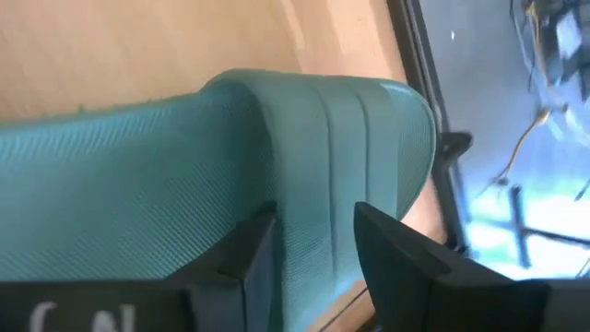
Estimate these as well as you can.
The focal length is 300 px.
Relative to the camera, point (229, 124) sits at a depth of 10.9 centimetres.
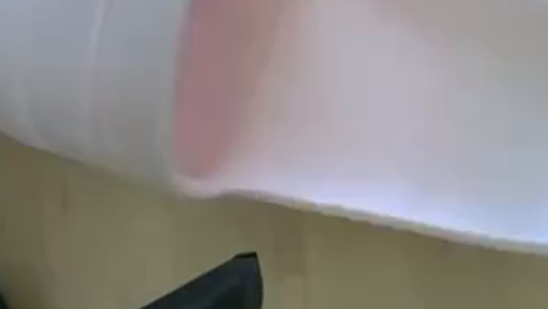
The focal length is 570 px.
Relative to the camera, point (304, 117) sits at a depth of 19.3 centimetres.
